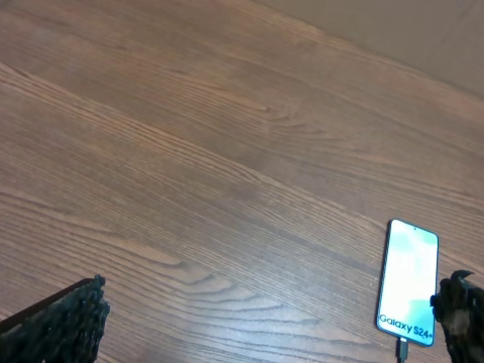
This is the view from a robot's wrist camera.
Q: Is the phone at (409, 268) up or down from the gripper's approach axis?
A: Down.
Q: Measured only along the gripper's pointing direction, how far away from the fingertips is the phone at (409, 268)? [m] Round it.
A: About 0.28m.
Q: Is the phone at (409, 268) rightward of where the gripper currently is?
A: Yes.
